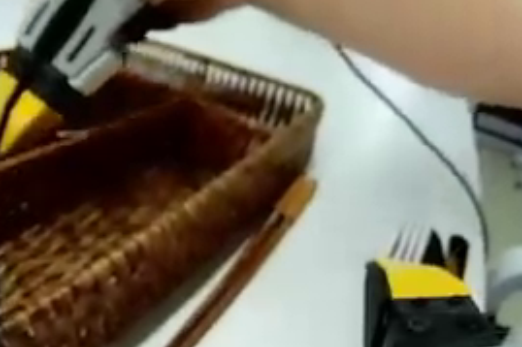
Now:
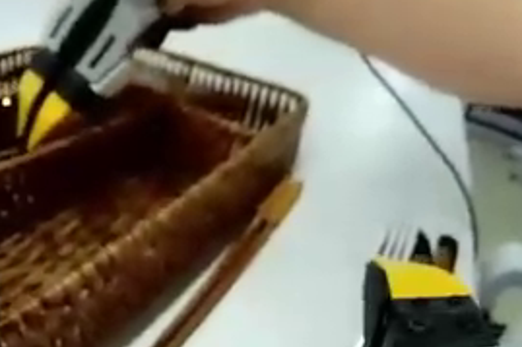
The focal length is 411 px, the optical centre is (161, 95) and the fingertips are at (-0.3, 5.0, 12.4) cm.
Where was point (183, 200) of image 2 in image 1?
[206, 193]
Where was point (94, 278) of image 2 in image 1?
[121, 265]
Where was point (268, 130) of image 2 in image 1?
[284, 129]
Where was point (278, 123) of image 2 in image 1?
[293, 121]
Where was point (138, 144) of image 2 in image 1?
[157, 138]
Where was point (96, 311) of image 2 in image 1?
[121, 299]
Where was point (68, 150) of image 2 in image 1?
[88, 141]
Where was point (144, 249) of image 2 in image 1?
[170, 238]
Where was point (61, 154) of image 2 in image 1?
[81, 145]
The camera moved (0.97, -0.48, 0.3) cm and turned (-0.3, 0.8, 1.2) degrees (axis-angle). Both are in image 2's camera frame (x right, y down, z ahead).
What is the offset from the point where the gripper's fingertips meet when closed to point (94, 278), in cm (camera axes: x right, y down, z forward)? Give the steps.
Same point in image 1: (121, 265)
Lens distortion: too large to triangulate
Estimated depth ≈ 14.0 cm
Right of the camera ≈ -2.5 cm
Down from the camera ≈ 6.8 cm
Offset = (right, down, depth) − fingertips = (-2.5, 6.8, 14.0) − (-0.3, 5.0, 12.4) = (-2.2, 1.8, 1.6) cm
Between the fingers? no
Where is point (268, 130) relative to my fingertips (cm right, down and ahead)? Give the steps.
Same point in image 1: (284, 129)
Lens distortion: too large to triangulate
Estimated depth ≈ 25.9 cm
Right of the camera ≈ 7.0 cm
Down from the camera ≈ 2.3 cm
Offset = (right, down, depth) − fingertips = (7.0, 2.3, 25.9) − (-0.3, 5.0, 12.4) = (7.3, -2.7, 13.5) cm
Between the fingers? no
